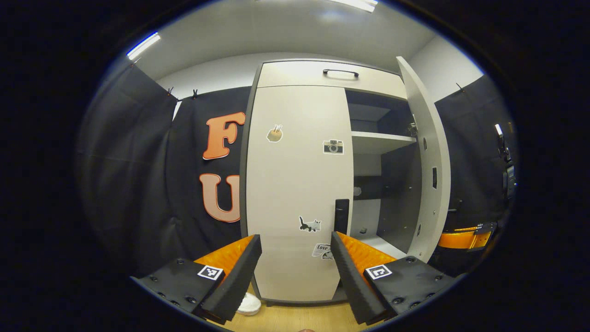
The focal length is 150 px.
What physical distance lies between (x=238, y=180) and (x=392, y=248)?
83.8cm

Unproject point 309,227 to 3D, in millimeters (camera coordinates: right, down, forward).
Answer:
(34, 156, 317)

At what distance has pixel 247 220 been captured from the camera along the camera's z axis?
12.94 inches

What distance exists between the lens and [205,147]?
78.2 centimetres

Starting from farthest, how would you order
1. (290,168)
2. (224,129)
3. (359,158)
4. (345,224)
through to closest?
(224,129)
(359,158)
(290,168)
(345,224)

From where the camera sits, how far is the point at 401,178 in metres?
0.44

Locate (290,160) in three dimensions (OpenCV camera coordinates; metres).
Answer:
(-0.010, -0.019, 0.335)

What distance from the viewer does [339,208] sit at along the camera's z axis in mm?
277

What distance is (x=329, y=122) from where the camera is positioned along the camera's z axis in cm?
33.8

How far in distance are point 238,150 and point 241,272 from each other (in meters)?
0.79

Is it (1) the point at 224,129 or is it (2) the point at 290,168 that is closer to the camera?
(2) the point at 290,168

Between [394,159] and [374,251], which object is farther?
[394,159]

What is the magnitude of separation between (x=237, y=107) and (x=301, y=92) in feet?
2.06

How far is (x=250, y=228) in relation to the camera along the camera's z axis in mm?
326

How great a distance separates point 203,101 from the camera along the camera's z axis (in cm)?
81.0

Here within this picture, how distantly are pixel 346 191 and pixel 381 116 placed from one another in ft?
1.52

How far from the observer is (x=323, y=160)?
12.93 inches

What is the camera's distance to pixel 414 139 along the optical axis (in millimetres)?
346

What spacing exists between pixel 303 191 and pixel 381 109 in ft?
1.56

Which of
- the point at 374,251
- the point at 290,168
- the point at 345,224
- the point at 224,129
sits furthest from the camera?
the point at 224,129

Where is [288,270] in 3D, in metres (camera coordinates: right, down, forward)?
(-0.017, 0.323, 0.314)

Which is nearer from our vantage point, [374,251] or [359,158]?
[374,251]

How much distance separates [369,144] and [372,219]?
0.43m
